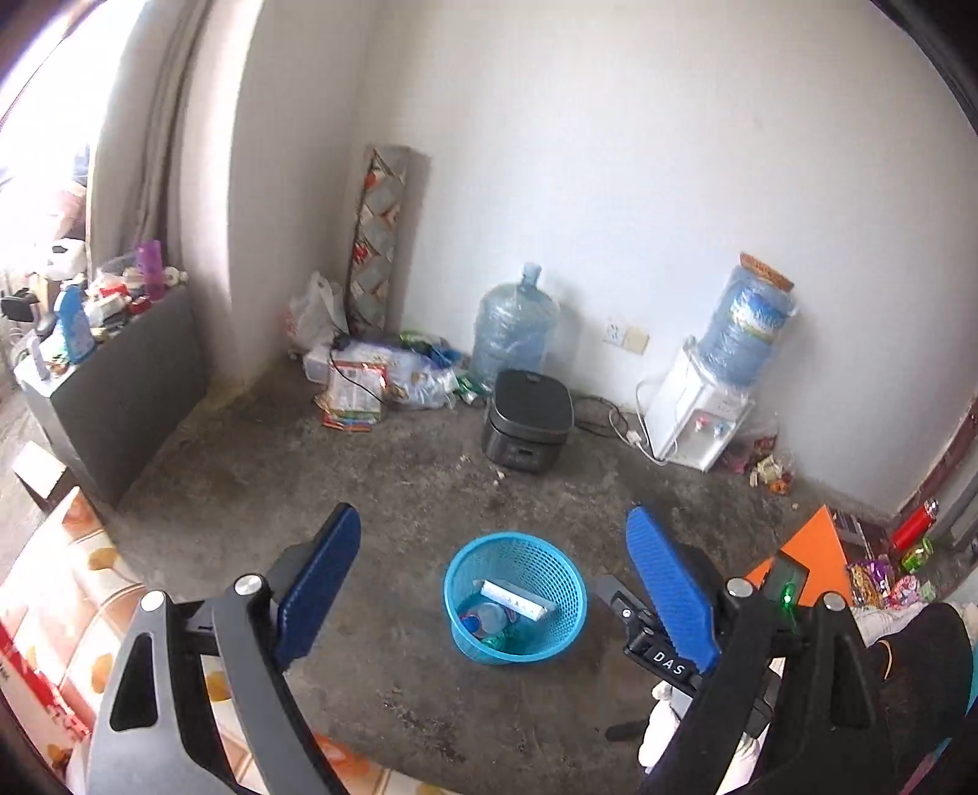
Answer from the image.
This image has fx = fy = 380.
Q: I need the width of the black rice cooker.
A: Around 9.0in across.
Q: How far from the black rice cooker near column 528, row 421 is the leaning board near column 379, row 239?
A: Somewhere around 31.8in.
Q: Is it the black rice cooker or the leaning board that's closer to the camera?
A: That's the black rice cooker.
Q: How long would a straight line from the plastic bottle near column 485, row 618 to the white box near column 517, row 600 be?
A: About 2.9in, straight-line.
